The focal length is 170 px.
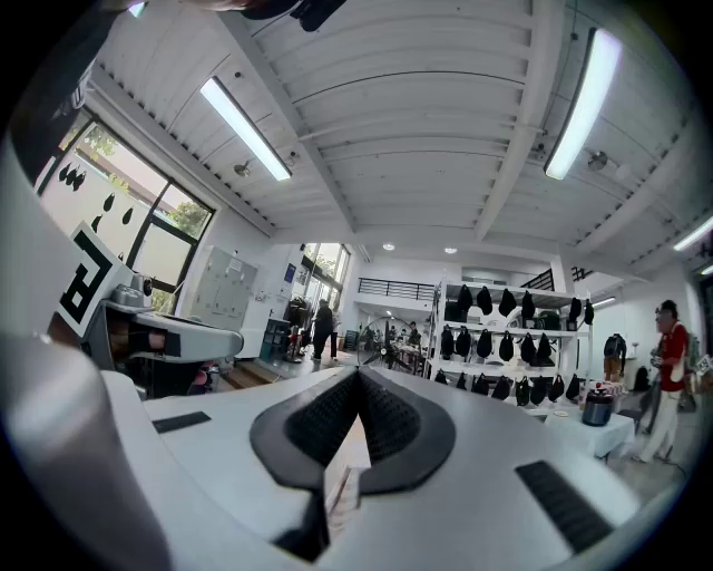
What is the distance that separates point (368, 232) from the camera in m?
2.768

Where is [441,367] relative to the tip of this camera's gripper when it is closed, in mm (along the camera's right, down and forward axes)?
(782, 752, 1297)

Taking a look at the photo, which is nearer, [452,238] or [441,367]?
[441,367]

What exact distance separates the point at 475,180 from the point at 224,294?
12.087 feet

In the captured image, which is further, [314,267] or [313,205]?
[314,267]

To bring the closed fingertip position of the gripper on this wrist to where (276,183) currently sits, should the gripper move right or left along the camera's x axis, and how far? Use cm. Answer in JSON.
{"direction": "left", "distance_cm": 121.5}

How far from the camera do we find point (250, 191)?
7.640 ft

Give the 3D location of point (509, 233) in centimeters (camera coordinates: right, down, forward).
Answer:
(229.8, -75.0, 202.2)

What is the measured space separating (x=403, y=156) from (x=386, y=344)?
6.629ft

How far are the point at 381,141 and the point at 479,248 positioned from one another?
199.8cm

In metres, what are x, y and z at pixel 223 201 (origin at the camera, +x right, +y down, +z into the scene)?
(-2.401, -1.429, 2.308)

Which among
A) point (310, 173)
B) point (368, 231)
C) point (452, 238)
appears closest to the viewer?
point (310, 173)

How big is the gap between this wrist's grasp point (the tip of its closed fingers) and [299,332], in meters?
4.718

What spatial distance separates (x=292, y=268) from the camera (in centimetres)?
423.4

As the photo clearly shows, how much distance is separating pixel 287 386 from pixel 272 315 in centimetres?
411.7

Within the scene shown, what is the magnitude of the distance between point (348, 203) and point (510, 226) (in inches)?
96.92

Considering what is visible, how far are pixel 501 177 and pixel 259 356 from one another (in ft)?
14.734

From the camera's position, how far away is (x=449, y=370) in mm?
1377

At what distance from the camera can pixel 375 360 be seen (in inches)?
75.47

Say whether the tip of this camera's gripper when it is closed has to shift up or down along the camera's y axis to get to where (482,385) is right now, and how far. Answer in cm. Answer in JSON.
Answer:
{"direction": "down", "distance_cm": 88.1}

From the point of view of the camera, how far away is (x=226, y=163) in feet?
5.622

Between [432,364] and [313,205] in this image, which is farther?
[313,205]

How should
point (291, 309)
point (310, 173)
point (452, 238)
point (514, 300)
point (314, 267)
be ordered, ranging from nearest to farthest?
point (514, 300)
point (310, 173)
point (452, 238)
point (291, 309)
point (314, 267)

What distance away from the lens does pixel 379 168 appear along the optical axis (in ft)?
5.563

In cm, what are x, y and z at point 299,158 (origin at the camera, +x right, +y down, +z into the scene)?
(-72.1, -146.8, 167.2)

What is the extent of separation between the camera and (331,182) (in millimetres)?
1923

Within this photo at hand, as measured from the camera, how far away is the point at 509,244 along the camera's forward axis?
1987 millimetres
